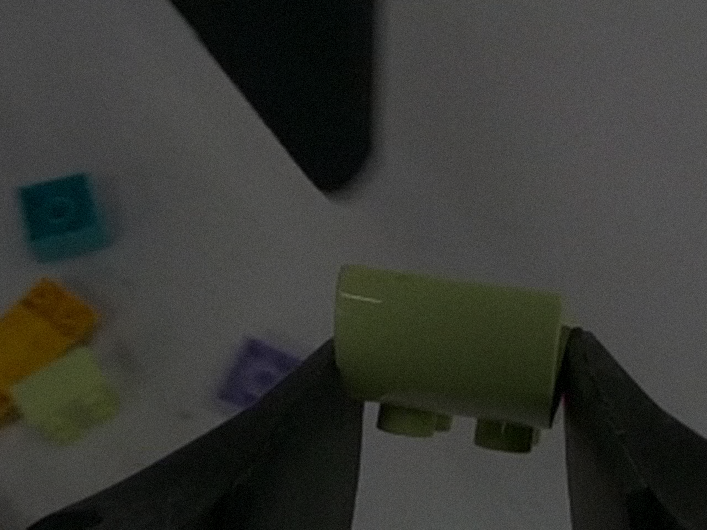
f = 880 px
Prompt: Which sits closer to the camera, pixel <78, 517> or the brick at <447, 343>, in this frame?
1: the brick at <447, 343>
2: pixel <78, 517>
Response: 2

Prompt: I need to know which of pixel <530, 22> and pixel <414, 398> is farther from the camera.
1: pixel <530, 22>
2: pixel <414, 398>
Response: 1

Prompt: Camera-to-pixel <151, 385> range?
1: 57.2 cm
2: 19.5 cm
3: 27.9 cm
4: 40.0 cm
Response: 4

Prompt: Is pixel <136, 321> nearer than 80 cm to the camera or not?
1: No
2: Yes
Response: 2

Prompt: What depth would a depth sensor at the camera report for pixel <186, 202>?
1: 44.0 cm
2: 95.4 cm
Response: 1

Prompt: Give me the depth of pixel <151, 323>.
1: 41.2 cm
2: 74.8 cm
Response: 1

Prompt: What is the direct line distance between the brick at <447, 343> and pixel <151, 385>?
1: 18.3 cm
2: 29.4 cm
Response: 2

